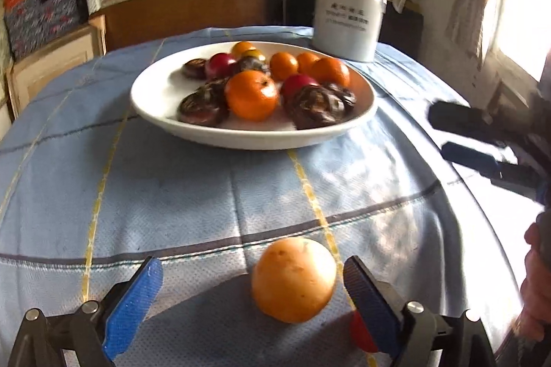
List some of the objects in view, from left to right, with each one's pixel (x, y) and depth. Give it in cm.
white plate: [156, 94]; 22.1 cm
small red fruit: [220, 65]; 22.9 cm
yellow-orange round fruit: [237, 49]; 27.2 cm
yellow-orange round fruit: [252, 95]; 16.9 cm
yellow-orange round fruit: [283, 65]; 24.5 cm
yellow-orange round fruit: [294, 279]; 9.5 cm
small red fruit: [295, 82]; 18.5 cm
yellow-orange round fruit: [305, 60]; 25.0 cm
yellow-orange round fruit: [326, 69]; 21.3 cm
small red fruit: [360, 334]; 9.3 cm

